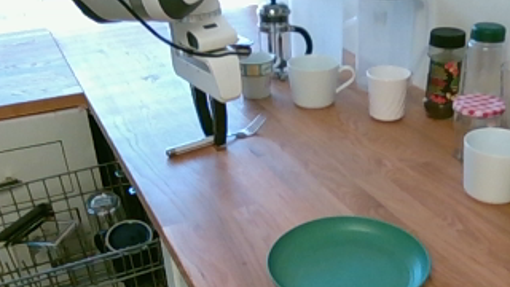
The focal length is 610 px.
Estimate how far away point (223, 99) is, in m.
0.95
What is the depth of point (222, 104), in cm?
100.4
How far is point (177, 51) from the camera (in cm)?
104.9
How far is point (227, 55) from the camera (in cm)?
93.1
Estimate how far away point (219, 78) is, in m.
0.93
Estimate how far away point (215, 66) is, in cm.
92.2
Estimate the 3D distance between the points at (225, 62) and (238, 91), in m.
0.05
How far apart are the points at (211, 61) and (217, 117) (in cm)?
11.5
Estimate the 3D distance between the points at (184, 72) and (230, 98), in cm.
15.2
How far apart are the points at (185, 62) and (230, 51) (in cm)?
12.9
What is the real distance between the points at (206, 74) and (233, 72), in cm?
5.2
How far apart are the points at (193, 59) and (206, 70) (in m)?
0.05
